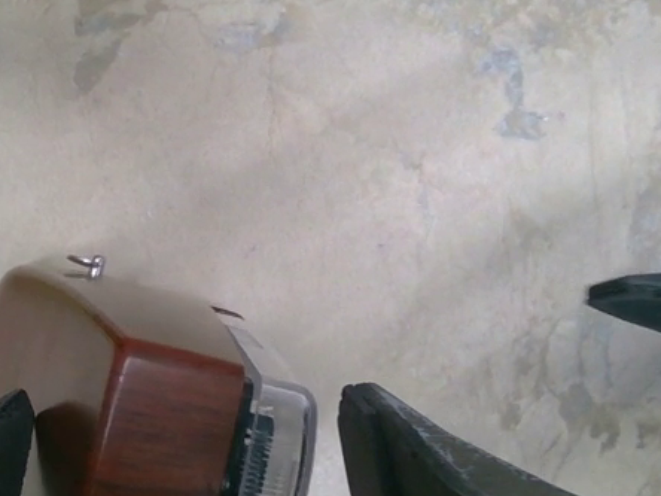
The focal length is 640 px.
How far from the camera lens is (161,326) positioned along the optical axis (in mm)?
124

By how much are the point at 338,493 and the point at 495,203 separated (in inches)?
7.29

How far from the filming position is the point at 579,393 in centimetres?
39.6

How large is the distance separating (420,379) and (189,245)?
145 mm

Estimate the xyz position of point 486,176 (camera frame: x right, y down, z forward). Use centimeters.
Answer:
(8.6, -4.0, 38.7)

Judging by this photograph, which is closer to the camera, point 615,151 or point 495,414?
point 495,414

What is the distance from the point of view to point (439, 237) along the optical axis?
37.0cm

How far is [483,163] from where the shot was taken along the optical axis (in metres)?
0.387

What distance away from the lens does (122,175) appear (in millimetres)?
301

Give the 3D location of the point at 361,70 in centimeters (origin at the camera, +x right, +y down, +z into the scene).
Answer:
(1.5, -9.6, 36.1)

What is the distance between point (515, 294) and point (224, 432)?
30.1 cm

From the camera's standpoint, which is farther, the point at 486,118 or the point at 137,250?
the point at 486,118

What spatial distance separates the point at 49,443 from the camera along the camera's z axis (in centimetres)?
12.0

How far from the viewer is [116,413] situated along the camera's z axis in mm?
104

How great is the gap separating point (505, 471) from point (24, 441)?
0.313 ft

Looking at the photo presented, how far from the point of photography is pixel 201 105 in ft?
1.056

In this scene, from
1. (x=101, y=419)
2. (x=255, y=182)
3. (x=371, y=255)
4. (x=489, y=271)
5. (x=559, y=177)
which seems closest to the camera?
(x=101, y=419)

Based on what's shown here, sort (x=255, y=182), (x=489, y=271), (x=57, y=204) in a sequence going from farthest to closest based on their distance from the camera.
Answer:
(x=489, y=271) > (x=255, y=182) > (x=57, y=204)

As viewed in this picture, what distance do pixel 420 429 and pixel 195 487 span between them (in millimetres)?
40

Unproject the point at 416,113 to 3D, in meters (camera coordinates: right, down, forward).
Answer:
(0.045, -0.074, 0.372)

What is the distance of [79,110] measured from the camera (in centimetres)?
29.6

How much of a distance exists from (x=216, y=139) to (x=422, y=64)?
130mm

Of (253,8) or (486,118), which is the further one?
(486,118)
